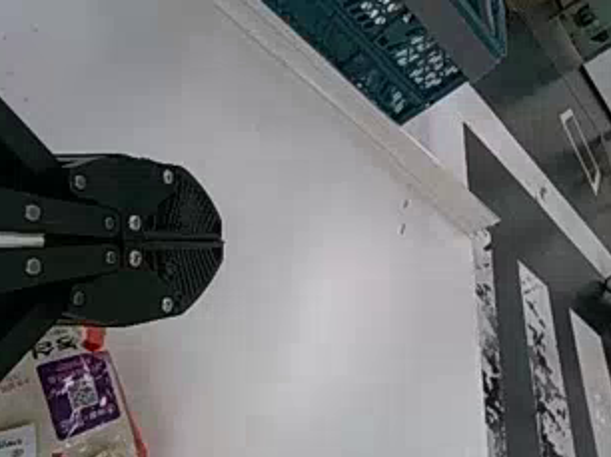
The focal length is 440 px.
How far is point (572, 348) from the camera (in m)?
2.839
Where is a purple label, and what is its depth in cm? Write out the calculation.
Pixel: (76, 384)
Endpoints: (70, 358), (90, 428)
Apparent span = sqrt((90 - 70)^2 + (428 - 358)^2) = 73 px
True span ≈ 3.4 cm
Distance from the camera = focal length * true span / apparent span = 440 * 3.4 / 73 = 20.5 cm
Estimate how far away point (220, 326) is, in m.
0.275
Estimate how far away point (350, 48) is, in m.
0.415
